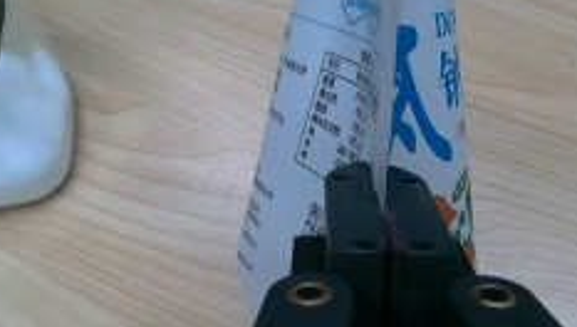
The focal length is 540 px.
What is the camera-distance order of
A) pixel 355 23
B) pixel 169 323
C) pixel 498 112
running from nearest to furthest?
pixel 355 23 < pixel 169 323 < pixel 498 112

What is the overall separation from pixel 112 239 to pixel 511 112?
0.591 feet

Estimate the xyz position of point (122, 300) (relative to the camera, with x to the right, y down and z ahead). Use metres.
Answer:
(-0.062, 0.052, 0.204)

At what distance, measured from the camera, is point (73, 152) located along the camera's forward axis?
24.4 centimetres

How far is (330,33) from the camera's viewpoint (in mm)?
124

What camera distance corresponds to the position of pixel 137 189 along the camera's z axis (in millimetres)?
231

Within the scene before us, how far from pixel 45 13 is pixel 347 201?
258 mm

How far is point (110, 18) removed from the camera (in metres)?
0.290

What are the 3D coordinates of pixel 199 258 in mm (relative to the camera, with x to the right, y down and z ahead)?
(-34, 37, 211)

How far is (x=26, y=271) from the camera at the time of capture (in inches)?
8.40

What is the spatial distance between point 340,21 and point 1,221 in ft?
0.575

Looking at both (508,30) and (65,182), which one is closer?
(65,182)

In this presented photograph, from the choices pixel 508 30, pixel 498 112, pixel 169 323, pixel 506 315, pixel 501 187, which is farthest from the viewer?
pixel 508 30

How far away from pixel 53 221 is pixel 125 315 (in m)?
0.054

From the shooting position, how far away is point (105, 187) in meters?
0.232

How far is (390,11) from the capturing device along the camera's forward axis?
0.320 ft

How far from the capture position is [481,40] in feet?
0.866

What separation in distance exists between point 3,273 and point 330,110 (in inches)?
6.20

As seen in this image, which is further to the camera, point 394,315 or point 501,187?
point 501,187

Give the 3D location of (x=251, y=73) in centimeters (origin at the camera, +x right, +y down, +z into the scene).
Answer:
(-1.7, -4.3, 26.2)

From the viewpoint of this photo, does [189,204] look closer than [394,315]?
No

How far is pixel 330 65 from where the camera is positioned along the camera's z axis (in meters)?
0.125

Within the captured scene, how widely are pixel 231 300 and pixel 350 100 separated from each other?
10.8 cm
